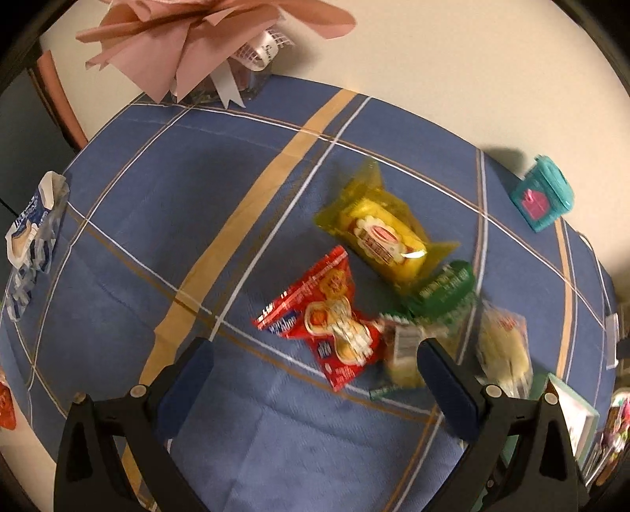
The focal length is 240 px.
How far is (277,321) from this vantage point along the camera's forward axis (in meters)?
0.15

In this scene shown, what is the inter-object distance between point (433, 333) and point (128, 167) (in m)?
0.37

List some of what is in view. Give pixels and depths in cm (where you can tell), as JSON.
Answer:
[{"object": "green pack", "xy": [445, 284], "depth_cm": 16.2}, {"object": "yellow pack", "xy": [382, 232], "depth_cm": 16.5}, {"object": "red pack", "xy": [331, 315], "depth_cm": 13.9}, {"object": "blue-white bag", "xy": [32, 236]}, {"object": "blurred pale round pastry", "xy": [504, 347], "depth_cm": 12.4}]

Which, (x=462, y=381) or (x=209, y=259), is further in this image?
(x=209, y=259)

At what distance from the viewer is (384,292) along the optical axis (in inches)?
7.56

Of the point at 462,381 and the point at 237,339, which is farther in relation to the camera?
the point at 237,339

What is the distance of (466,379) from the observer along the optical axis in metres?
0.07

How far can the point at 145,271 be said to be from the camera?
180mm

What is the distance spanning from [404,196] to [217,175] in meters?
0.19

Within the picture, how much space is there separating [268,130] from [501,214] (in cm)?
31.2

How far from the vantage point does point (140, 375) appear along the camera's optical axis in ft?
0.49

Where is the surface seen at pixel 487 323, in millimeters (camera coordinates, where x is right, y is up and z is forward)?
(121, -37, 134)

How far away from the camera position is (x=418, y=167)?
24.6cm

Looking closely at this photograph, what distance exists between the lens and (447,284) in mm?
161

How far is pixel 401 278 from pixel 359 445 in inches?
5.25

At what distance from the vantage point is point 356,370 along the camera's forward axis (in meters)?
0.15

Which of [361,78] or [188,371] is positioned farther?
[361,78]

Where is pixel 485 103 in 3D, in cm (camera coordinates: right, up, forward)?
(25.1, 24.4, 22.2)
